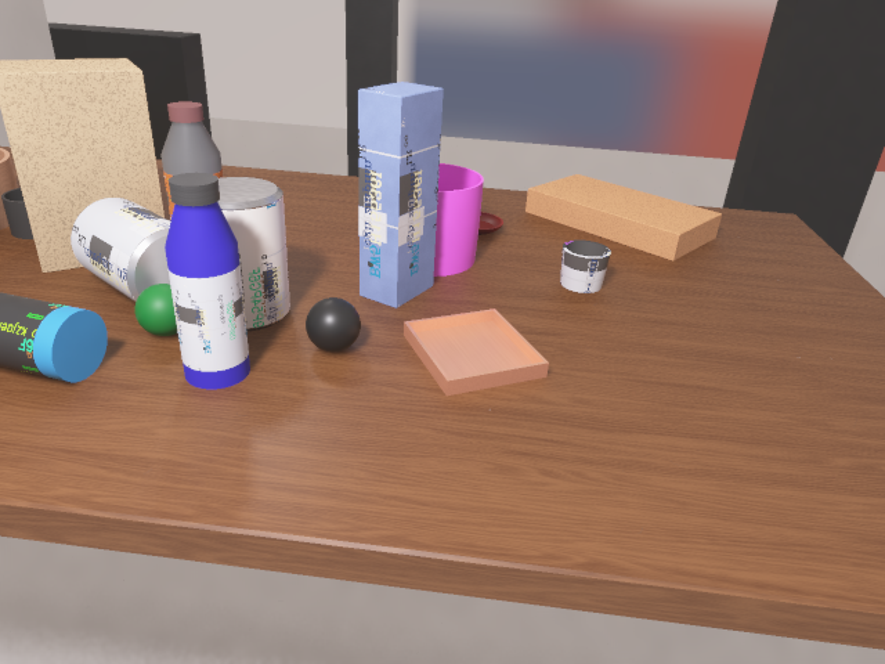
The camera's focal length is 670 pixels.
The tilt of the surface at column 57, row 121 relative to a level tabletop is 90 deg.
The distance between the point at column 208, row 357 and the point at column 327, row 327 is 8.8 cm.
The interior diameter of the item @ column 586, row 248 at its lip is 4.0 cm.
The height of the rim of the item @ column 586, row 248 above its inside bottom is 3.2 cm.
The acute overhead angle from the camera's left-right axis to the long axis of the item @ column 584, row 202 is 44 deg.
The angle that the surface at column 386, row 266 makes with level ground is 90 deg.
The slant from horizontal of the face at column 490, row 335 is 0 deg.
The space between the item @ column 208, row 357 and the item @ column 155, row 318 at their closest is 3.4 cm.
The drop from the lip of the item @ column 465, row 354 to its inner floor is 1.0 cm.
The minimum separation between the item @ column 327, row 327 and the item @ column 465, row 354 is 4.0 cm.
